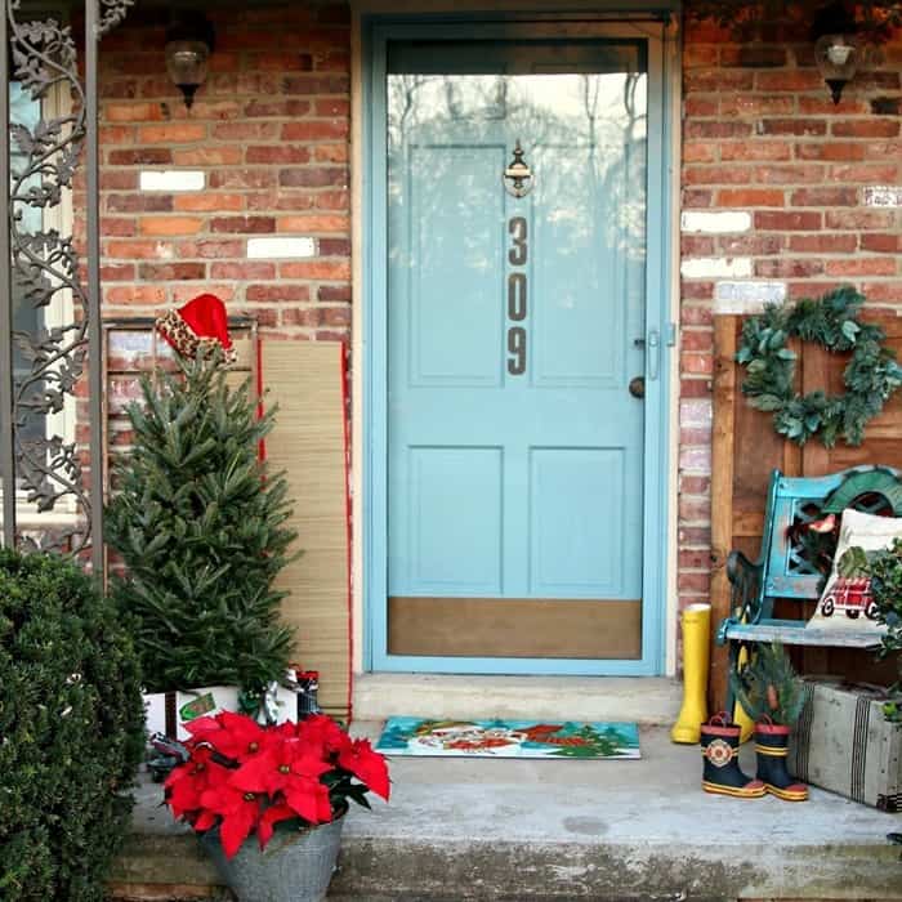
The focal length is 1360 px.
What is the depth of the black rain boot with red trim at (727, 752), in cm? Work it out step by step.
Endpoints: (713, 716), (748, 798)
Physical span ≈ 27.7 cm
Apparent span = √((748 - 713)² + (798 - 716)²) = 89 px
Depth = focal length · physical span / apparent span = 1360 · 27.7 / 89 = 423.3 cm
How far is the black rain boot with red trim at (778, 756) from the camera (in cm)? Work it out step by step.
Endpoints: (764, 723), (787, 800)
Physical span ≈ 25.0 cm
Apparent span = √((787 - 764)² + (800 - 723)²) = 80 px
Depth = focal length · physical span / apparent span = 1360 · 25.0 / 80 = 425.0 cm
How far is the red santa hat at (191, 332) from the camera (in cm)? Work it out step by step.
Endpoints: (156, 328), (229, 328)
Physical span ≈ 24.6 cm
Apparent span = 229 - 156 = 73 px
Depth = focal length · physical span / apparent span = 1360 · 24.6 / 73 = 458.3 cm
